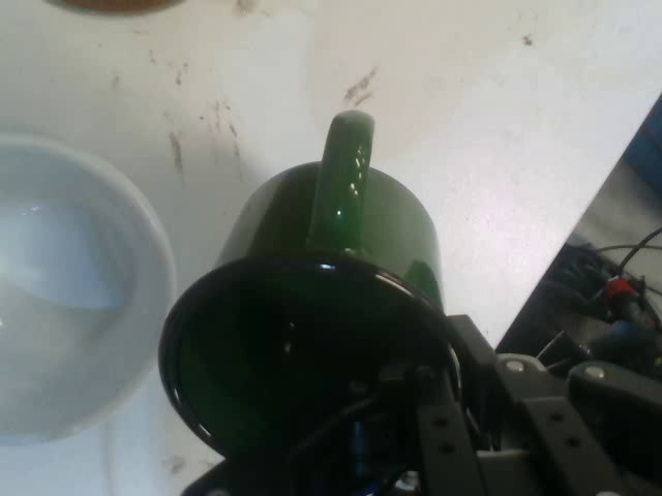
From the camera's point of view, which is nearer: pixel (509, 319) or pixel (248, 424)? Pixel (248, 424).
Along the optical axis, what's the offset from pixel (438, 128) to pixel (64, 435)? -0.049 m.
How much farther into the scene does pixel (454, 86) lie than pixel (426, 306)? 0.216 m.
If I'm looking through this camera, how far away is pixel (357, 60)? 0.359 m.
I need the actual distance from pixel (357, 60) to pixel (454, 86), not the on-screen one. 0.058 m.
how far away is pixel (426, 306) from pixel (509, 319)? 0.244 m.
